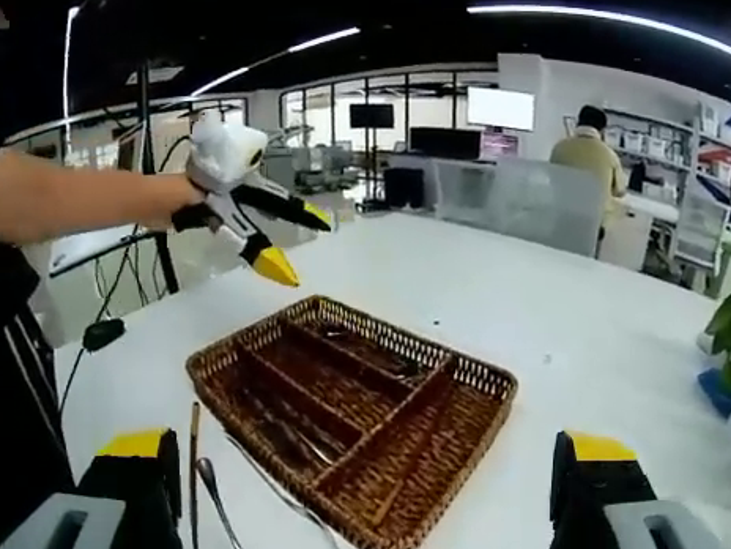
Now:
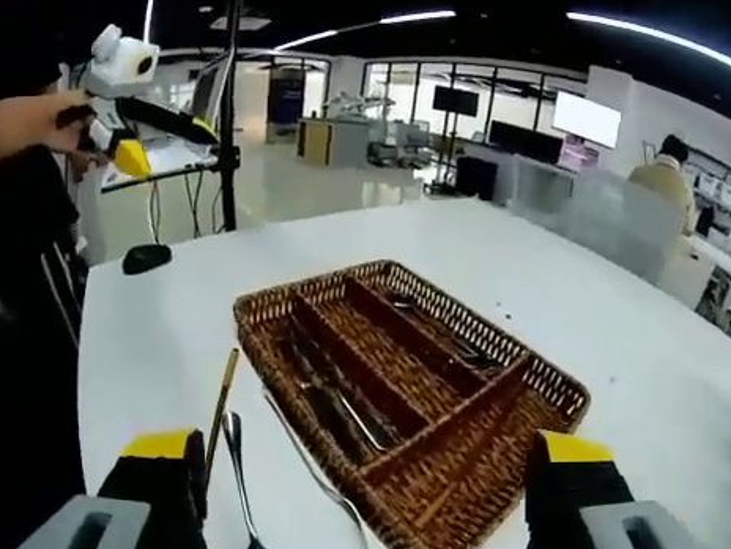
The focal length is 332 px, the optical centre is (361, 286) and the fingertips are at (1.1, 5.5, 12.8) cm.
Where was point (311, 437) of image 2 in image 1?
[268, 464]
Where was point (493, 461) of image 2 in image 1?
[435, 456]
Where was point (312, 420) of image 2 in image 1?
[267, 449]
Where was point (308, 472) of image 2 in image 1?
[275, 494]
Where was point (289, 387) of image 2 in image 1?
[242, 425]
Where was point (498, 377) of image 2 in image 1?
[424, 382]
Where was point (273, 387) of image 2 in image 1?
[230, 428]
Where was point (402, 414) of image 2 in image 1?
[344, 430]
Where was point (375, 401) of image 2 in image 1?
[321, 424]
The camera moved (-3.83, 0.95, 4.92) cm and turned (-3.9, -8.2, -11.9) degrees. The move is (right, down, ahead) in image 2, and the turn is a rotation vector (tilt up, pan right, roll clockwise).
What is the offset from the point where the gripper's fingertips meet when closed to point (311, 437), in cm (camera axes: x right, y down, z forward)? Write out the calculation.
Same point in image 1: (268, 464)
Lens distortion: too large to triangulate
Depth by eye ~ 26.1 cm
Right of the camera ~ -4.4 cm
Down from the camera ~ 12.9 cm
From the fingertips = (right, down, depth) - fingertips = (-4.4, 12.9, 26.1) - (1.1, 5.5, 12.8) = (-5.5, 7.4, 13.3) cm
If I closed now, would that point be between the fingertips? no
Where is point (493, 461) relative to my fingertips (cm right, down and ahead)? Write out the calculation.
Same point in image 1: (435, 456)
Lens distortion: too large to triangulate
Depth by eye ~ 26.7 cm
Right of the camera ~ 12.5 cm
Down from the camera ~ 16.6 cm
From the fingertips = (right, down, depth) - fingertips = (12.5, 16.6, 26.7) - (1.1, 5.5, 12.8) = (11.4, 11.1, 13.9) cm
If I closed now, would that point be between the fingertips? no
